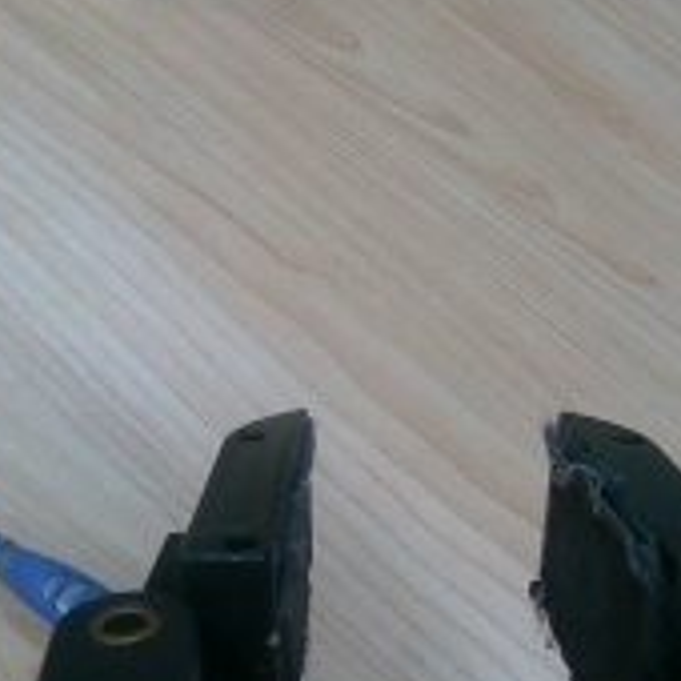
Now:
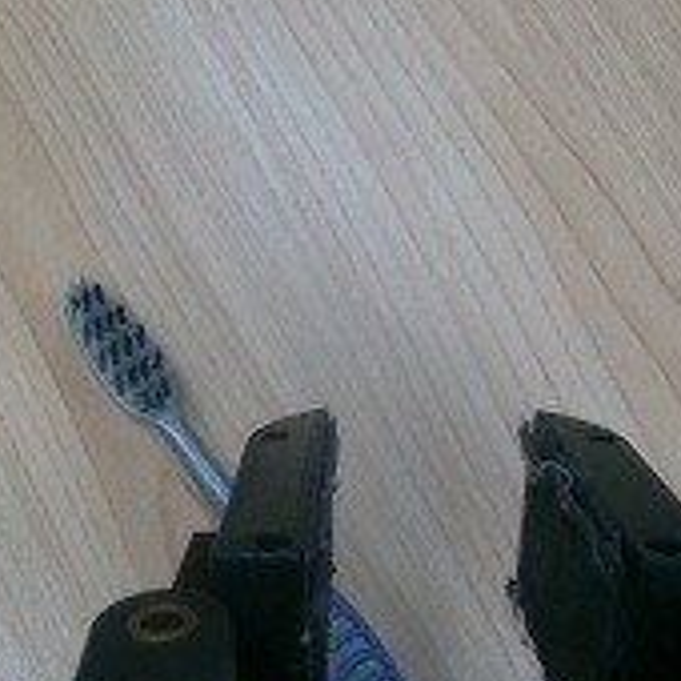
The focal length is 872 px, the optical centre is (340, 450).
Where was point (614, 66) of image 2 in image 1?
[192, 109]
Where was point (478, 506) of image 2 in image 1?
[178, 469]
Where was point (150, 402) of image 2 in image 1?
out of view
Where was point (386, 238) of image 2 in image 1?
[35, 284]
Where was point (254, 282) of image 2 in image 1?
out of view
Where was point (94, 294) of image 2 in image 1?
out of view
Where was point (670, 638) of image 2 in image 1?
on the gripper
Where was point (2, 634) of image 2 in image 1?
out of view
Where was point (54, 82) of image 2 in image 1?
out of view
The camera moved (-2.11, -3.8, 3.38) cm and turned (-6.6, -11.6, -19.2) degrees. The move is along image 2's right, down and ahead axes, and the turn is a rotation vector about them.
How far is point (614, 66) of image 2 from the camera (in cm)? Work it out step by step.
Same point in image 1: (192, 109)
Lens distortion: small
With the camera's turn undone = (192, 109) rotated by (6.6, 11.6, 19.2) degrees = (508, -13)
Disparity in x = 508 - 614 = -106 px
Pixels from centre = 508 - 340 = 168 px
Depth = (focal length · move right - pixels from centre · move ahead) / disparity = (872 · (-2.11) - 168 · 3.38) / (-106) = (-1839.92 - 567.84) / (-106) = -2407.76 / (-106) = 22.7 cm
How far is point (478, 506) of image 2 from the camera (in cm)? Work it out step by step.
Same point in image 1: (178, 469)
Lens distortion: small
With the camera's turn undone = (178, 469) rotated by (6.6, 11.6, 19.2) degrees = (372, 346)
Disparity in y = 346 - 506 = -160 px
Pixels from centre = 346 - 450 = -104 px
Depth = (focal length · move down - pixels from centre · move ahead) / disparity = (872 · (-3.8) - (-104) · 3.38) / (-160) = (-3313.6 - (-351.52)) / (-160) = -2962.08 / (-160) = 18.5 cm
